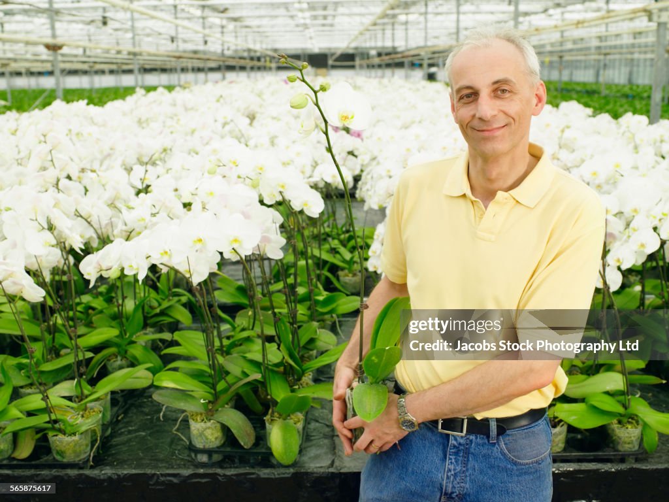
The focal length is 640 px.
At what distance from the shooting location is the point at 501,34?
52.4 inches

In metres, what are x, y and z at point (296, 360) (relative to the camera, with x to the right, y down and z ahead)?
(-0.12, 0.35, 2.04)

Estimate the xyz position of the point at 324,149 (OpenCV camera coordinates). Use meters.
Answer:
(-0.05, -0.52, 3.25)

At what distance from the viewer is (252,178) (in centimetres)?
195

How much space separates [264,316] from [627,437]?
1273 mm

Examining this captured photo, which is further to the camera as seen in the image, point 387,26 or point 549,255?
point 387,26

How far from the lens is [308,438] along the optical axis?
6.73 feet

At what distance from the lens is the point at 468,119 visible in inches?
54.5

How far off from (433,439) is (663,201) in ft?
3.41

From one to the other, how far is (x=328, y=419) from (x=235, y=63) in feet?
60.0

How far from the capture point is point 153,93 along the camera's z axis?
759cm

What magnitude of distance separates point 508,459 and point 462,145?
183 cm

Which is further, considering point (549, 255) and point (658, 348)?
point (658, 348)

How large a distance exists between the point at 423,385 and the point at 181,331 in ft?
3.41

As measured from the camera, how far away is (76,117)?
174 inches

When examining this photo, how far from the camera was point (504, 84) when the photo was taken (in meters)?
1.34

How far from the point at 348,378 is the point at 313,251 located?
1.72 meters

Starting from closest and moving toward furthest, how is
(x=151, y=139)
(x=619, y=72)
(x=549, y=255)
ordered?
(x=549, y=255)
(x=151, y=139)
(x=619, y=72)

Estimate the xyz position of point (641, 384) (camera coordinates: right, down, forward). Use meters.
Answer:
(1.12, 0.48, 2.32)

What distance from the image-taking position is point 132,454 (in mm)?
1977

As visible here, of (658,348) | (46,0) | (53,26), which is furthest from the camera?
(46,0)

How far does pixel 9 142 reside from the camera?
3445 mm

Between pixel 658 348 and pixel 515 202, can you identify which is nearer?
pixel 515 202
